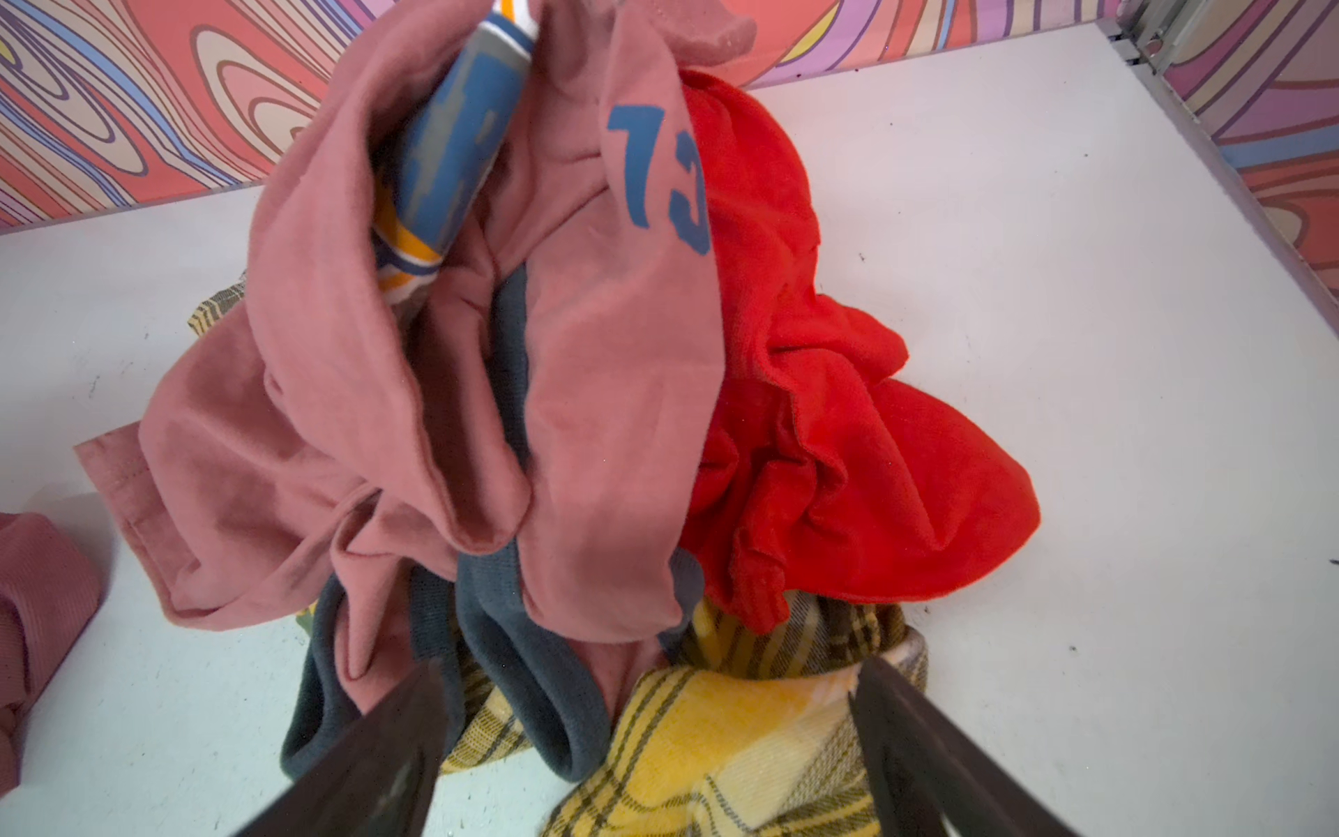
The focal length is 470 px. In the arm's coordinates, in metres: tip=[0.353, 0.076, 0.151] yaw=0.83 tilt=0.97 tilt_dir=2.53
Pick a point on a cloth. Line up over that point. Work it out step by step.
Cloth: pixel (858, 498)
Spot straight below the gripper: (683, 685)
Offset right in the image ~ 0.072 m
Offset up in the image ~ 0.060 m
Image right, in the arm's axes = (cos(yaw), sin(yaw)) = (cos(0.83), sin(0.83)) = (0.675, 0.738)
Image up, in the arm's axes = (-sin(yaw), cos(yaw)) = (-0.738, 0.675)
Move = offset right * image right + offset up * image up = 0.072 * (0.675, 0.738) + 0.060 * (-0.738, 0.675) = (0.004, 0.094) m
New position = tip + move = (0.353, 0.076) + (0.004, 0.094) = (0.357, 0.170) m
Length of the move = sqrt(0.004**2 + 0.094**2) = 0.094 m
Lined up before the move (within 0.02 m)? 0.094 >= 0.02, so no
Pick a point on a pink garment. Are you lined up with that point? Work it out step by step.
Pink garment: pixel (253, 501)
Spot straight below the gripper: (683, 685)
Offset right in the image ~ -0.168 m
Offset up in the image ~ 0.063 m
Image right, in the arm's axes = (cos(yaw), sin(yaw)) = (cos(0.83), sin(0.83)) = (0.675, 0.738)
Image up, in the arm's axes = (-sin(yaw), cos(yaw)) = (-0.738, 0.675)
Move = offset right * image right + offset up * image up = -0.168 * (0.675, 0.738) + 0.063 * (-0.738, 0.675) = (-0.160, -0.081) m
New position = tip + move = (0.353, 0.076) + (-0.160, -0.081) = (0.193, -0.005) m
Length of the move = sqrt((-0.160)**2 + (-0.081)**2) = 0.179 m
Lined up (within 0.02 m)? 0.179 >= 0.02, so no
